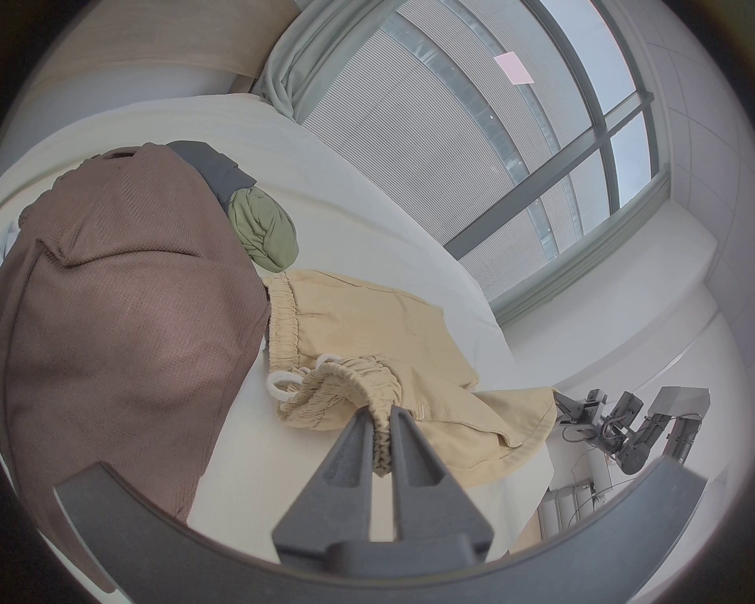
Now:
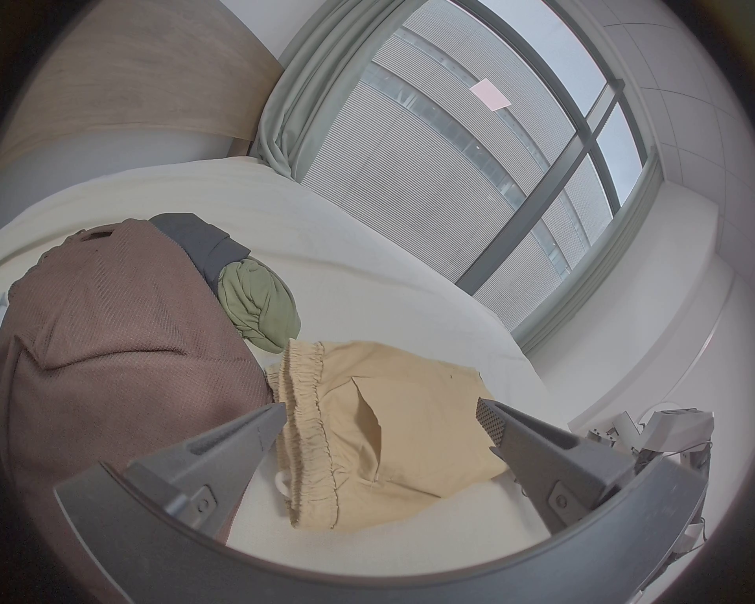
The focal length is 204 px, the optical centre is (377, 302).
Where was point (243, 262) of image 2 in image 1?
[251, 190]
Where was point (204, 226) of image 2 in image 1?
[216, 154]
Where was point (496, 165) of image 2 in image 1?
[504, 138]
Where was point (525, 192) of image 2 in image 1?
[529, 170]
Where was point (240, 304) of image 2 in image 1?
[247, 225]
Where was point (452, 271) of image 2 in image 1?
[441, 234]
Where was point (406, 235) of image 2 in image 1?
[402, 190]
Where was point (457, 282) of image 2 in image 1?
[445, 245]
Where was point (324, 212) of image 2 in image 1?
[323, 156]
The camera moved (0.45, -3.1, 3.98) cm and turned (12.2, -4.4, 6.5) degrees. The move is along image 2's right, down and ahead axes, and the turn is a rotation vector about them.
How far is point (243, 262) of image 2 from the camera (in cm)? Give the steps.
In image 1: (251, 190)
Lens distortion: too large to triangulate
Depth ≈ 22.9 cm
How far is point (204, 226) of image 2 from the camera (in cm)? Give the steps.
In image 1: (216, 154)
Lens distortion: too large to triangulate
Depth ≈ 21.2 cm
